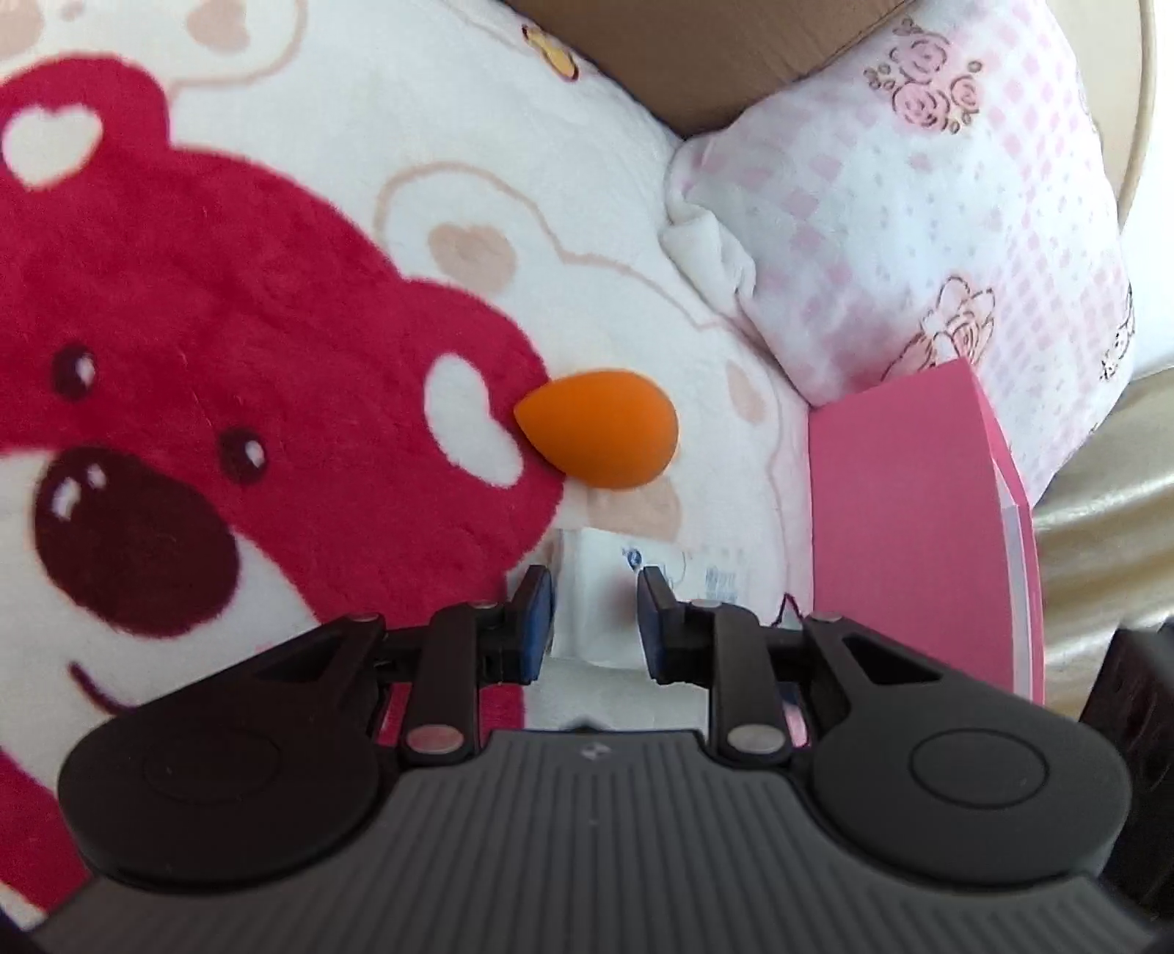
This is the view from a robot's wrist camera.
Is it false that the pink box seen at (919, 505) sits right of the photo's centre?
Answer: no
Would a person facing the camera need to reach to their left to get the pink checked pillow seen at (915, 207)?
Answer: yes
